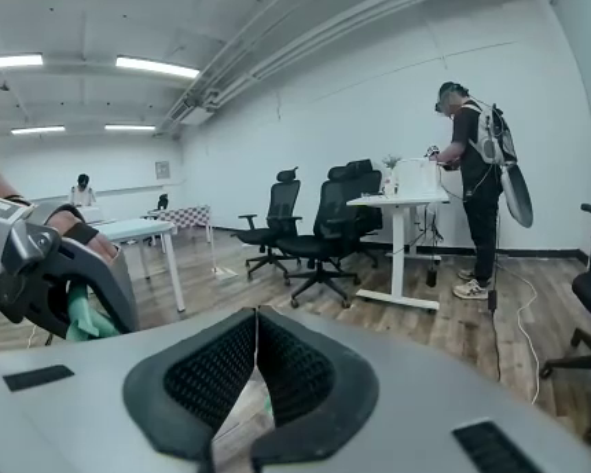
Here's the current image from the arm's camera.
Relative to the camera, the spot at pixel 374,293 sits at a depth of 1.52 m.
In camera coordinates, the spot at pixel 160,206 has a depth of 3.99 m.
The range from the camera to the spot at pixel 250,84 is 2.67 m.
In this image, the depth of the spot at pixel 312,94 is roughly 2.55 m.
